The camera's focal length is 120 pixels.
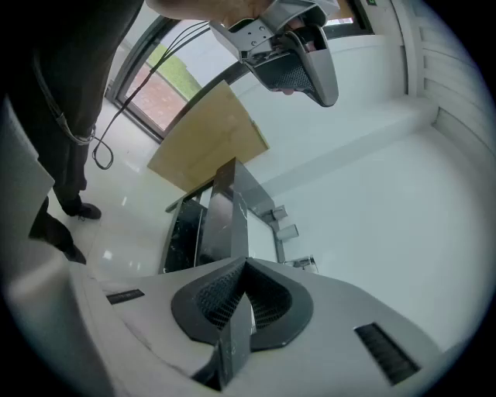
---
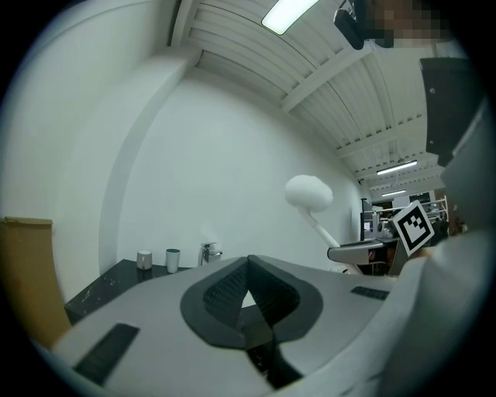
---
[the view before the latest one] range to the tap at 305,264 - 61.0 centimetres
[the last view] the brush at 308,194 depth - 23.4 centimetres
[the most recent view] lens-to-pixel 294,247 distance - 125.5 centimetres
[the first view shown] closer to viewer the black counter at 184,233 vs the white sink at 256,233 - The white sink
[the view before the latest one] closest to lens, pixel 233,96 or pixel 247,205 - Pixel 247,205
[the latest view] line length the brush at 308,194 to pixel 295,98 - 195.7 centimetres
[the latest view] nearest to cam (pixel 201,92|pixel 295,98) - Pixel 201,92
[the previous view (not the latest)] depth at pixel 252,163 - 117.1 centimetres
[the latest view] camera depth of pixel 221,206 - 87.9 centimetres
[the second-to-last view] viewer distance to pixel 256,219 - 60.3 centimetres
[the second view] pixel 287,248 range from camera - 119.2 centimetres
